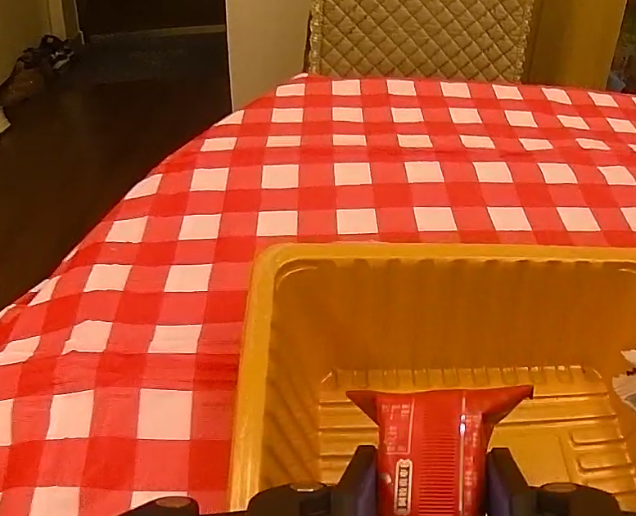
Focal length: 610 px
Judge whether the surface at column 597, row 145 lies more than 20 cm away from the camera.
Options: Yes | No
Yes
